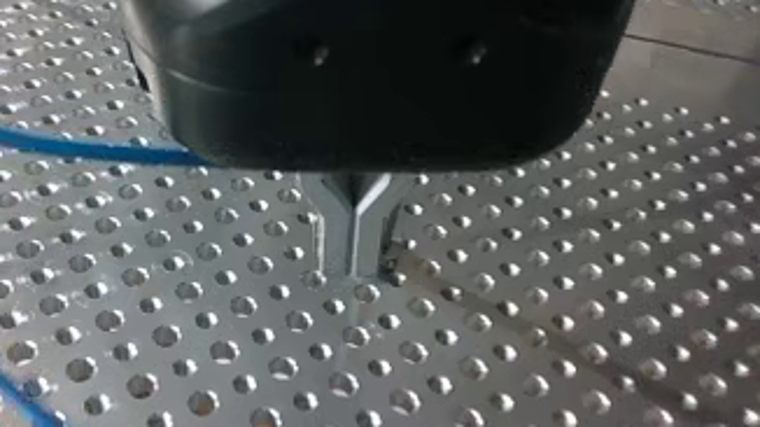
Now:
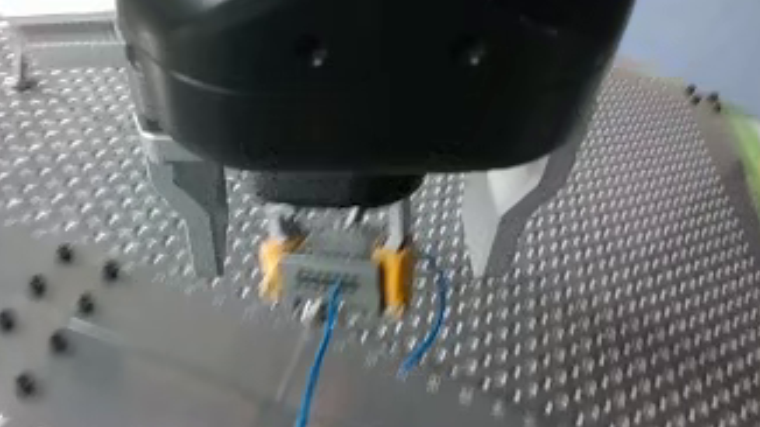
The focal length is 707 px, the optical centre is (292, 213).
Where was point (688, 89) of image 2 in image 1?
out of view
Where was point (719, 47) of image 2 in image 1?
out of view
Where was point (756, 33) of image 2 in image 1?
out of view
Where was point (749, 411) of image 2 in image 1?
out of view
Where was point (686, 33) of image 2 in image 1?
out of view
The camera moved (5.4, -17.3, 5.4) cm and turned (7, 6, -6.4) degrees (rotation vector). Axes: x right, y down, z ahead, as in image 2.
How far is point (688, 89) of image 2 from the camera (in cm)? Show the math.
Match in image 1: out of view, so can't triangulate
Estimated depth ~ 94.1 cm
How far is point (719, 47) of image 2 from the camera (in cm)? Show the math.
Match in image 1: out of view, so can't triangulate
Estimated depth ~ 109.7 cm
